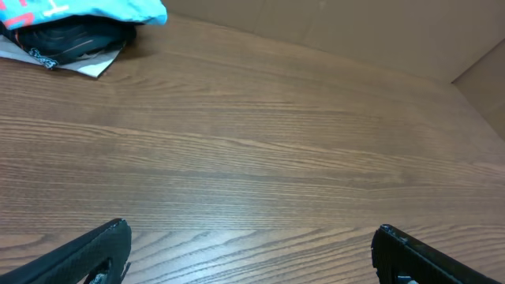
the blue fabric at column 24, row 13 relative to gripper (cm; count right and down and forward as positive): [-30.4, -7.8, 30.7]
gripper-frame offset to the cloth at column 65, row 40 (cm; use signs: + is right and down and forward): [-27.9, -4.3, 33.4]
